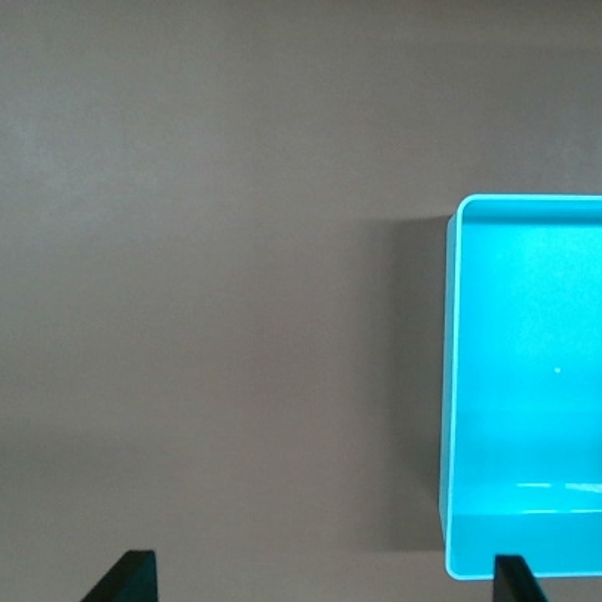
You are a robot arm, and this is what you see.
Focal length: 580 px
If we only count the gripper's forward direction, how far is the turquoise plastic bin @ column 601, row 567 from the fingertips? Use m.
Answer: Approx. 0.316 meters.
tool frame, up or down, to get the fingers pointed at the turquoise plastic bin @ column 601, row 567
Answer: Down.
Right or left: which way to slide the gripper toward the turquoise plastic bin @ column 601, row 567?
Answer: Right.
